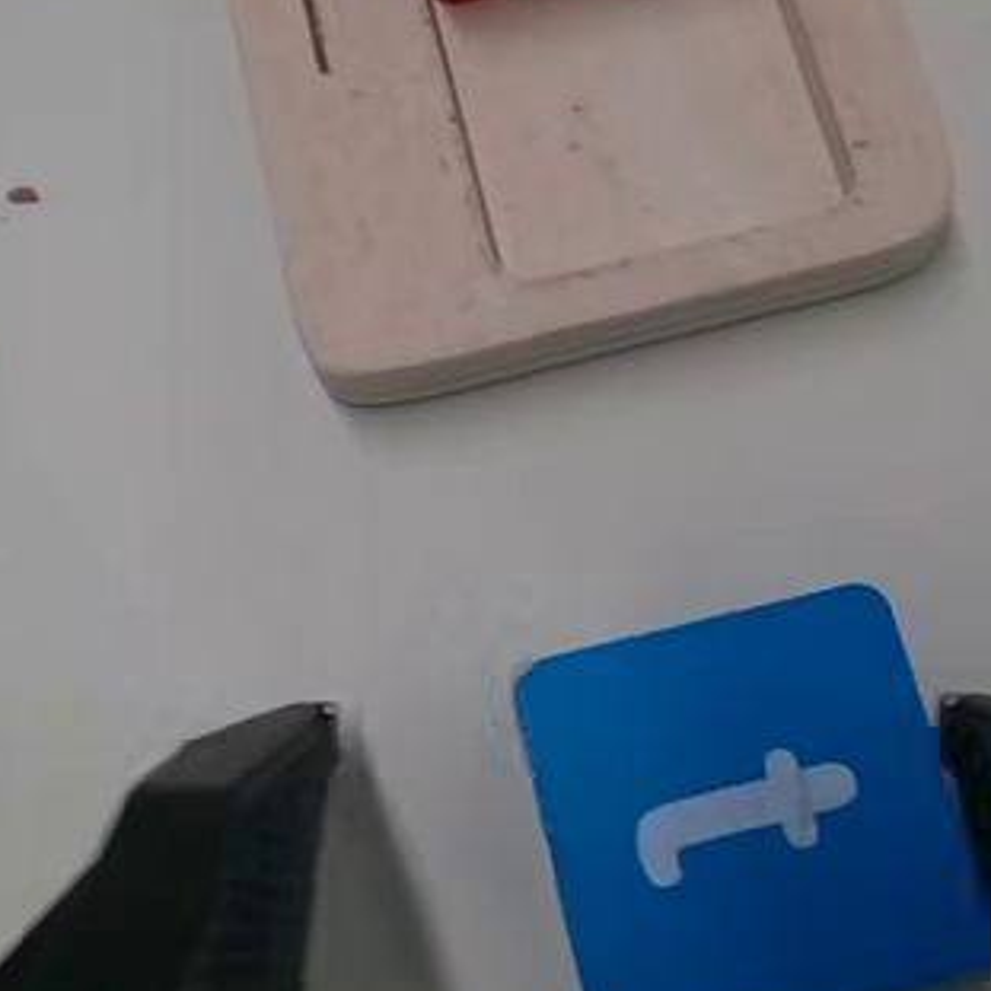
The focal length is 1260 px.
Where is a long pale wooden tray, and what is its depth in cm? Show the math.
Position in the image: (677, 144)
Endpoints: (258, 141), (899, 12)
Apparent span = sqrt((899 - 258)^2 + (141 - 12)^2) = 654 px
True span ≈ 6.5 cm
Depth = focal length * true span / apparent span = 1260 * 6.5 / 654 = 12.5 cm
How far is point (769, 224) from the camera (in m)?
0.120
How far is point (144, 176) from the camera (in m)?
0.127
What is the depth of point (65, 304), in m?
0.124
